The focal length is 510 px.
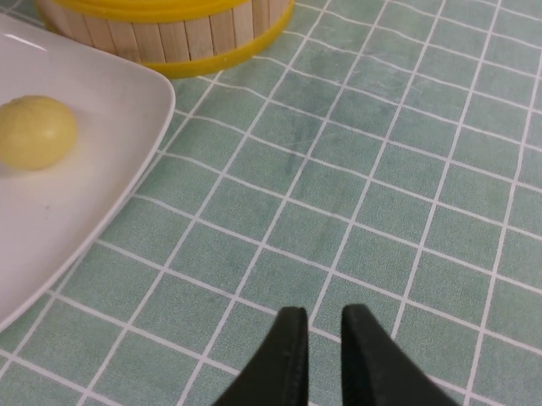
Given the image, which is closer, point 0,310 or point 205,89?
point 0,310

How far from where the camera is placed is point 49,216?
321 mm

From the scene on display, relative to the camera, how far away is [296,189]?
332 millimetres

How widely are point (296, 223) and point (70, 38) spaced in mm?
218

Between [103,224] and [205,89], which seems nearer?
[103,224]

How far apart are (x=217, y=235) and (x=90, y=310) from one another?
0.269 feet

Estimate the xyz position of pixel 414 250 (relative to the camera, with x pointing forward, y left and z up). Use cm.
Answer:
(30.8, -8.7, -2.9)

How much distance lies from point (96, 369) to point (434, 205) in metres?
0.221

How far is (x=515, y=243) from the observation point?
1.017ft

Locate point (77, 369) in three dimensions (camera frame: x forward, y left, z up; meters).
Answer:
(0.272, 0.101, -0.087)

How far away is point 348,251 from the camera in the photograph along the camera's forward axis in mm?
308

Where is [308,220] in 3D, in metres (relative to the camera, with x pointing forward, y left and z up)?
(0.320, -0.024, -0.011)

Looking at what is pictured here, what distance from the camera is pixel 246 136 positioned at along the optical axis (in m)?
0.356

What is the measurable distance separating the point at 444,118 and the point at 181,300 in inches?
8.77

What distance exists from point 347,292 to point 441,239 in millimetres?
70

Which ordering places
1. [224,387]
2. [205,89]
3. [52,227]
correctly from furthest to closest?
[205,89], [52,227], [224,387]

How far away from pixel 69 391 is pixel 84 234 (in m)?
0.091

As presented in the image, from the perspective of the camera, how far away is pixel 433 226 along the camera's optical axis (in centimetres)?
31.7

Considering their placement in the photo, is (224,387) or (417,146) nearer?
(224,387)

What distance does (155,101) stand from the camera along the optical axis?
359 millimetres

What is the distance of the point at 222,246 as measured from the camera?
31.0 centimetres

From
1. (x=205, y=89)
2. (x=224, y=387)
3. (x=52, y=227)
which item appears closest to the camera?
(x=224, y=387)

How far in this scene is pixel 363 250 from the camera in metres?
0.308
